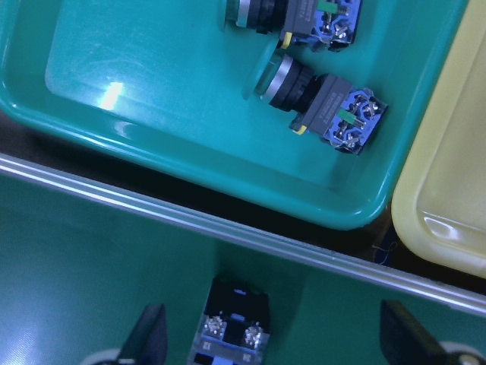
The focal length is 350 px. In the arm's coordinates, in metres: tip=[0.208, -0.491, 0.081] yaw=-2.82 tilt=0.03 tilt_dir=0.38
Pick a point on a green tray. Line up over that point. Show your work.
Green tray: at (137, 80)
Where the gripper would land: (269, 296)
Gap right in the picture ≈ -0.080 m
Gap up in the picture ≈ 0.117 m
Picture right, in the arm's axes = (cos(yaw), sin(yaw)) = (cos(-2.82), sin(-2.82)) = (-0.949, -0.316)
Picture up, in the arm's axes = (-sin(yaw), cos(yaw)) = (0.316, -0.949)
Move = gap right × picture right + gap up × picture up = -0.080 × (-0.949, -0.316) + 0.117 × (0.316, -0.949) = (0.113, -0.086) m
New position = tip + move = (0.208, -0.491) + (0.113, -0.086) = (0.321, -0.577) m
Length of the move = √(0.113² + (-0.086)²) = 0.142 m
Lined up already (within 0.02 m)? 0.142 ≥ 0.02, so no
